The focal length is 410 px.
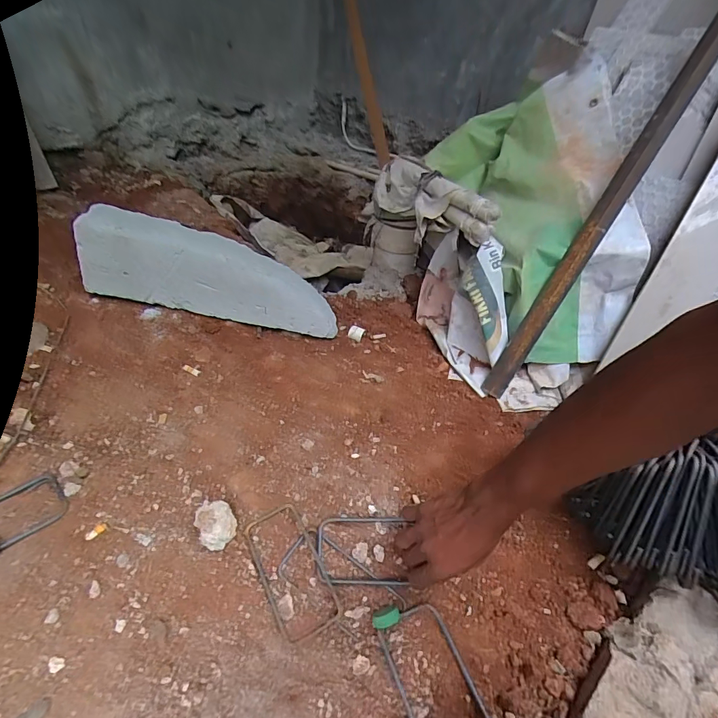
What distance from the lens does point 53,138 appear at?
1.318 metres

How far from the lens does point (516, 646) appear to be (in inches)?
17.82

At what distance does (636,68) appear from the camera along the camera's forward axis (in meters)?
0.773

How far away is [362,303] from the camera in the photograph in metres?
0.937

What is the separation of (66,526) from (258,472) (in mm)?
237

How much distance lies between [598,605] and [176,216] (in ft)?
4.498

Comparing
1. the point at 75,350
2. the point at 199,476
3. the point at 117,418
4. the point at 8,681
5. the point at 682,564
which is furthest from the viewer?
the point at 75,350

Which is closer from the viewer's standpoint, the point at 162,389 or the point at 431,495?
the point at 431,495

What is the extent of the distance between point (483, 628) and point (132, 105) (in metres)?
1.835

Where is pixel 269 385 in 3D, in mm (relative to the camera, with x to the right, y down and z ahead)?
(-152, 44, 686)

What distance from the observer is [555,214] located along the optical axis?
0.769 meters

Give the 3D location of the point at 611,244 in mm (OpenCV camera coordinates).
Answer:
(420, -190, 677)

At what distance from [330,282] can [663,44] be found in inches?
42.12

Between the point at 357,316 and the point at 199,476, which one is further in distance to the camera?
the point at 357,316

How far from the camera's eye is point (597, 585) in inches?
20.06

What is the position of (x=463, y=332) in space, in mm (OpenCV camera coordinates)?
(206, -52, 803)

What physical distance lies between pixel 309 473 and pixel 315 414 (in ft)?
0.319

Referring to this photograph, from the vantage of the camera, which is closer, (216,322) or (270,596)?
(270,596)

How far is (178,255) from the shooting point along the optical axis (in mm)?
749

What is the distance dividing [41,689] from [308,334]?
58.4 cm

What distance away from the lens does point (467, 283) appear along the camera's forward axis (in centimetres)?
74.1

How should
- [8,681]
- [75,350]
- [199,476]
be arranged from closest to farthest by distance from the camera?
1. [8,681]
2. [199,476]
3. [75,350]

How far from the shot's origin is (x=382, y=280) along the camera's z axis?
101.9cm
